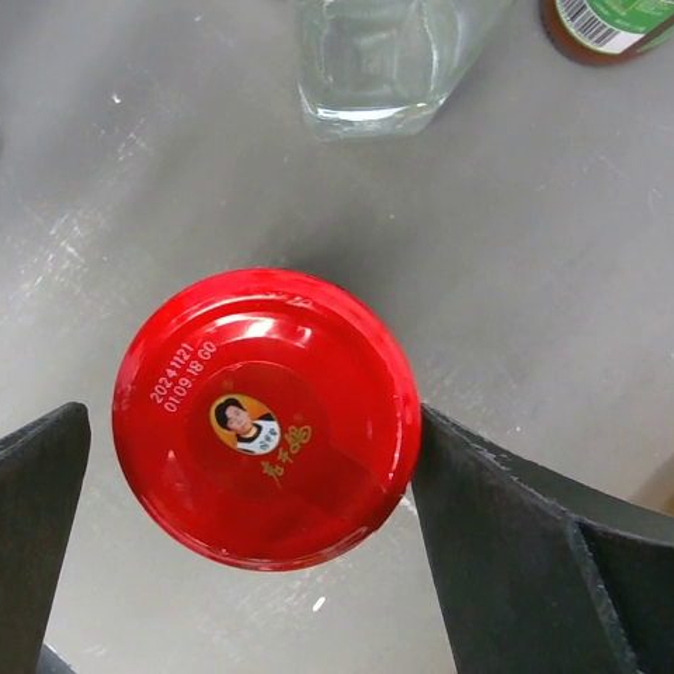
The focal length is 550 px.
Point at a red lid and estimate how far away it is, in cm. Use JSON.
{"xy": [267, 417], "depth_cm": 11.4}
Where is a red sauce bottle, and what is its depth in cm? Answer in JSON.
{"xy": [594, 31], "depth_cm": 19.7}
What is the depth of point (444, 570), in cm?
11.7
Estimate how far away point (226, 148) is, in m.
0.240
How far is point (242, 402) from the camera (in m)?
0.114
